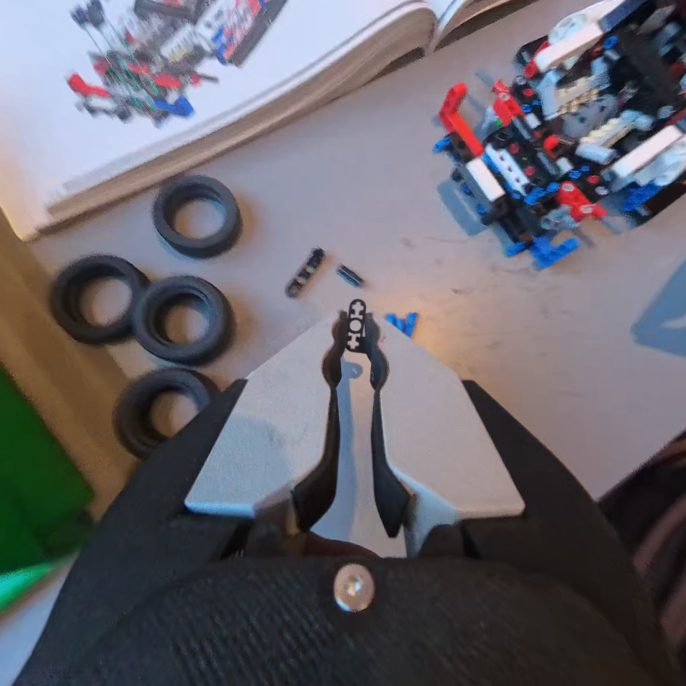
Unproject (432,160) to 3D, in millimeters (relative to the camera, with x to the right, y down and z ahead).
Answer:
(58, -115, 216)

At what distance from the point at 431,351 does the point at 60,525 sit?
18.1cm

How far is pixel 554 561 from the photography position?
0.055 meters

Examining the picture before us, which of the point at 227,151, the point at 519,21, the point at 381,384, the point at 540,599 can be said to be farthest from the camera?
the point at 519,21

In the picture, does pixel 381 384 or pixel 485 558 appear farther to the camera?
pixel 381 384

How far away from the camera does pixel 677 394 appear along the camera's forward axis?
8.00 inches

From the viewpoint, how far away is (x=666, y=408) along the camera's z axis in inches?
7.92

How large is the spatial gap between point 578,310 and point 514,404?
7.4 centimetres

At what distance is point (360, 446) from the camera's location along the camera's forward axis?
0.603ft

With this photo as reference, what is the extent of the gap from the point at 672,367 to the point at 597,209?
11.1cm

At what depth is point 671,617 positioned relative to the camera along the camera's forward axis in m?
0.193

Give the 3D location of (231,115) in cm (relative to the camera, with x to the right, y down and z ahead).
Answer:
(-5.9, -12.3, 19.0)

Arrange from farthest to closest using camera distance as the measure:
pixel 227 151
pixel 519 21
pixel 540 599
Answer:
pixel 519 21, pixel 227 151, pixel 540 599

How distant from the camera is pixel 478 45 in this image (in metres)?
0.233

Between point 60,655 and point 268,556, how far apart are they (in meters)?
0.028

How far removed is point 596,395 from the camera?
7.85 inches

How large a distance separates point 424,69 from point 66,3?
0.209 m

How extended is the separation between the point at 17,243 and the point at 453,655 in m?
0.250

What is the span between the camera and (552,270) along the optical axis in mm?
211

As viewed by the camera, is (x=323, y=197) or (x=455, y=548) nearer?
(x=455, y=548)

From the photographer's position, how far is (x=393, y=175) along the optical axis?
212 millimetres

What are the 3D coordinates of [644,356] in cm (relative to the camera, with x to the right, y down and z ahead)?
(18.9, 0.8, 20.6)
